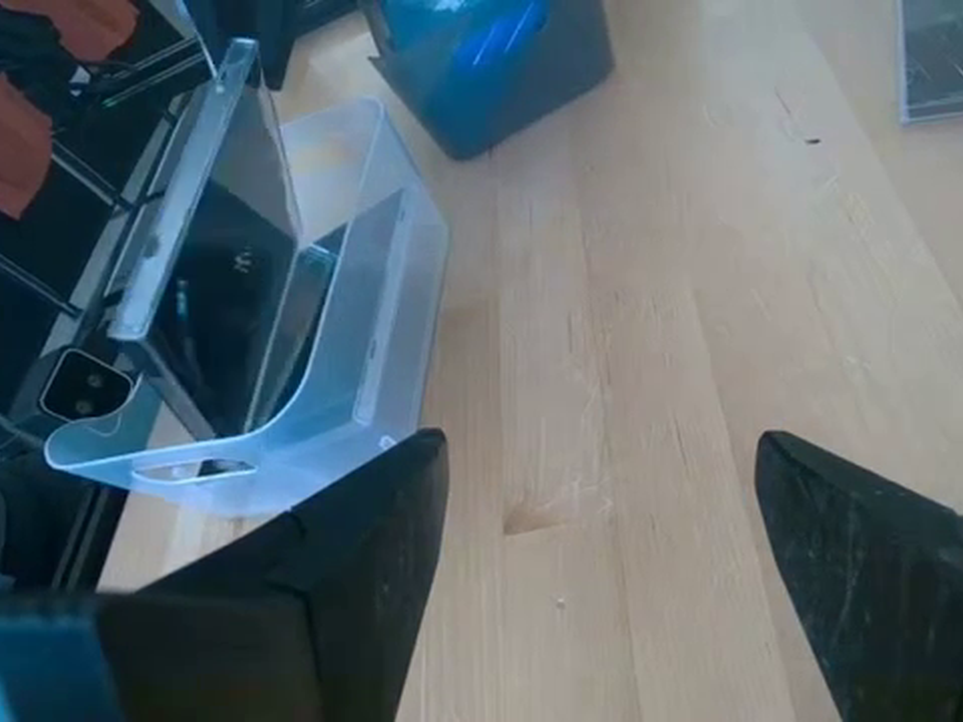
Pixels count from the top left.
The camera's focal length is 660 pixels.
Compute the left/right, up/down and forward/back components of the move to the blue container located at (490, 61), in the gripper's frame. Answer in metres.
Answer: In the end effector's own frame, reaching the blue container located at (490, 61) takes a move of 0.042 metres to the left, 0.085 metres up and 0.296 metres forward.
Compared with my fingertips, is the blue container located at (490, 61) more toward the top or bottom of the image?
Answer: The blue container located at (490, 61) is nearer the top of the image than the fingertips.
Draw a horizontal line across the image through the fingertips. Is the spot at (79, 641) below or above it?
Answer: In the image, the spot at (79, 641) is below the fingertips.
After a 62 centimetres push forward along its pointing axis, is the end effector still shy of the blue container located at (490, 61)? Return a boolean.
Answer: false
